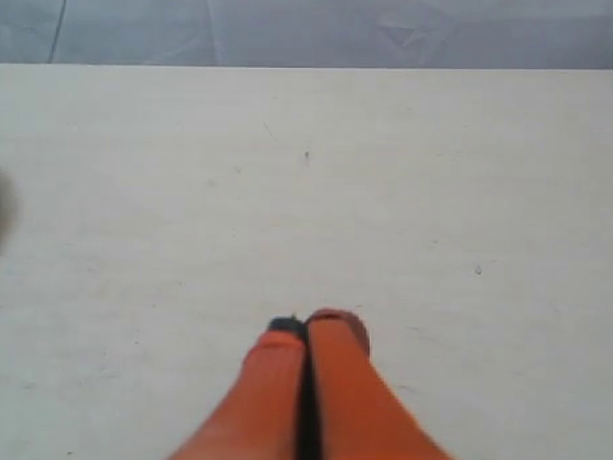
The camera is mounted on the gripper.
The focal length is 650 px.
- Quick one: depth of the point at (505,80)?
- approximately 0.637 m
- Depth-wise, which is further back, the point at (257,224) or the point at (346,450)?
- the point at (257,224)
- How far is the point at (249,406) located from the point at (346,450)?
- approximately 0.016 m
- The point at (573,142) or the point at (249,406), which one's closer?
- the point at (249,406)
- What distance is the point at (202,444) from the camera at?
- approximately 0.078 m
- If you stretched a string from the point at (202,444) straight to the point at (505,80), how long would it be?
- approximately 0.621 m
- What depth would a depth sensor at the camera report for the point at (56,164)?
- approximately 0.545 m
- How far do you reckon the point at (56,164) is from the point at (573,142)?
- approximately 0.426 m
